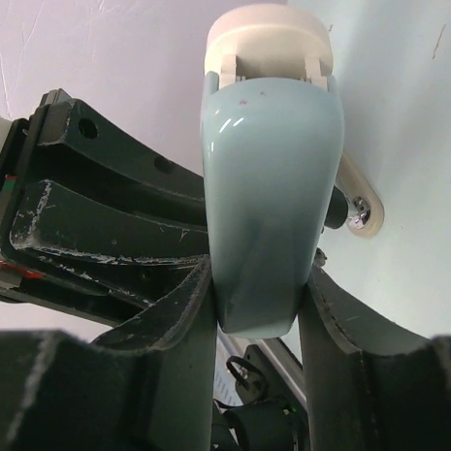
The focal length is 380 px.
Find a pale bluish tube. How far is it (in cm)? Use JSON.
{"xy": [272, 130], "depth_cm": 7.3}
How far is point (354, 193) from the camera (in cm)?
33.3
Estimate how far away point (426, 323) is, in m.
0.28
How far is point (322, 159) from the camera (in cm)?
7.8
